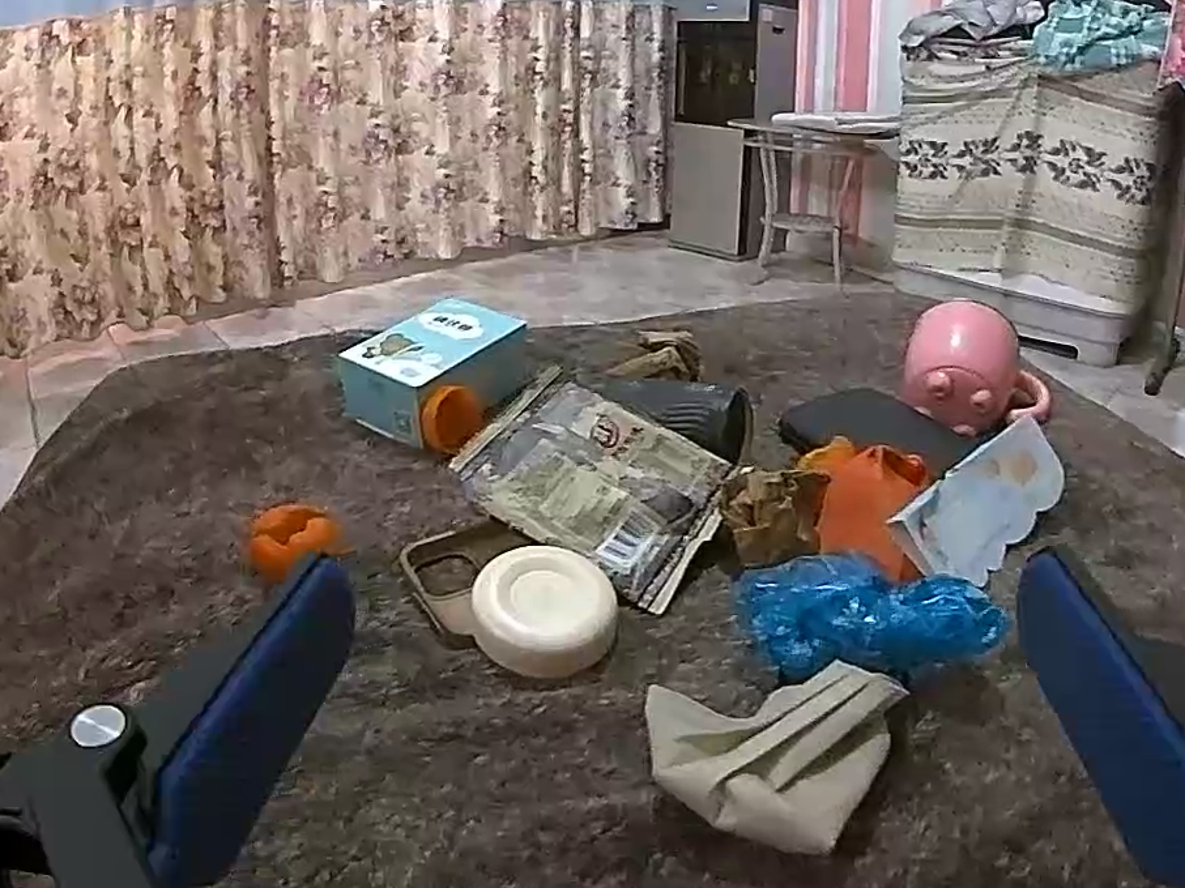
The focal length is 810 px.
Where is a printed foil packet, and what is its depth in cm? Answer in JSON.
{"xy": [604, 475], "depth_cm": 38.8}
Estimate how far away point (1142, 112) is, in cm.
180.2
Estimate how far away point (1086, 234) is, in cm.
198.4
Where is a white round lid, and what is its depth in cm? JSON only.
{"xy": [545, 613], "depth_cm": 30.8}
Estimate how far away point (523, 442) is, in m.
0.40
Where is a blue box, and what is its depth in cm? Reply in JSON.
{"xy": [434, 364], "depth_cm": 47.0}
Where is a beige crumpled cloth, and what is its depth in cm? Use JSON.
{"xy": [767, 756], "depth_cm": 22.8}
